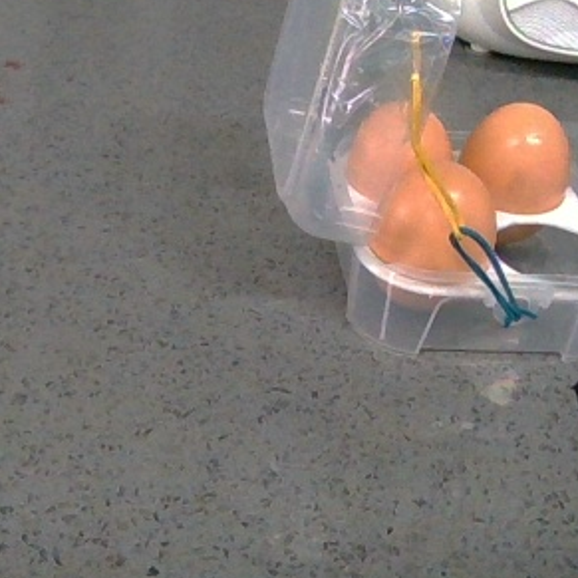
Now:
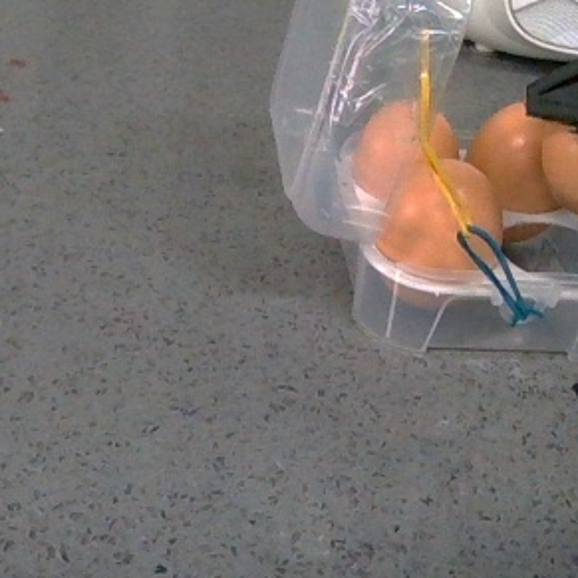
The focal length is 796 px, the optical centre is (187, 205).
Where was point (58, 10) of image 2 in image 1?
[54, 12]
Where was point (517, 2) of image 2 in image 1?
[511, 3]
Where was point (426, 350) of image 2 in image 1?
[419, 352]
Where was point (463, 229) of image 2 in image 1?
[456, 230]
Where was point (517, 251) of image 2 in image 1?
[511, 252]
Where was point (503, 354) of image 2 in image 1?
[497, 355]
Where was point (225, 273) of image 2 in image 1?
[219, 274]
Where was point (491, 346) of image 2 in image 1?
[485, 347]
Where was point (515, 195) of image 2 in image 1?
[509, 196]
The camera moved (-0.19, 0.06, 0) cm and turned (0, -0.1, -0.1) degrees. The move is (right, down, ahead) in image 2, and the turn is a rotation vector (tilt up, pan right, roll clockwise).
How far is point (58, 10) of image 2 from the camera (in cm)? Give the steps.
Match in image 1: (54, 12)
Lens distortion: small
With the camera's turn undone = (54, 12) rotated by (0, 0.1, 0.1) degrees = (56, 12)
Parallax in x = 56 − 58 = -2 px, too small to triangulate
Depth by eye ≈ 56.9 cm
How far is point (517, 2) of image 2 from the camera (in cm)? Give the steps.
Match in image 1: (511, 3)
Lens distortion: small
With the camera's turn undone = (511, 3) rotated by (0, 0.1, 0.1) degrees = (513, 3)
Parallax in x = 513 − 517 = -4 px, too small to triangulate
Depth by eye ≈ 47.4 cm
